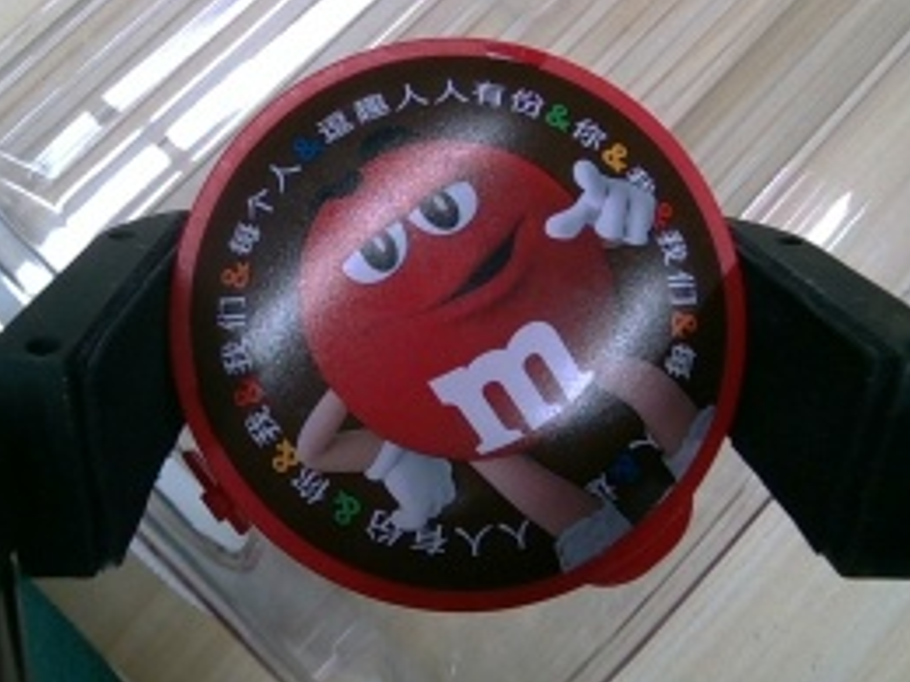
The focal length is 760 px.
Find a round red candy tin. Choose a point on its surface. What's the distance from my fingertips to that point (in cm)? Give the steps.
Where the fingertips would meet: pixel (464, 309), depth: about 11.2 cm
Round red candy tin: pixel (460, 309), depth: about 7.2 cm
Ahead = object depth - fingertip depth = 7.2 - 11.2 = -4.0 cm
Right of the fingertips: about -0.4 cm
Down from the fingertips: about -0.2 cm
Straight-line distance = sqrt(ahead^2 + right^2 + down^2) = sqrt((-4.0)^2 + (-0.4)^2 + (-0.2)^2) = 4.0 cm
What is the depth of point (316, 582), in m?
0.16
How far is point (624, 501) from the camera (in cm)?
7.2
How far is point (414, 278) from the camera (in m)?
0.07
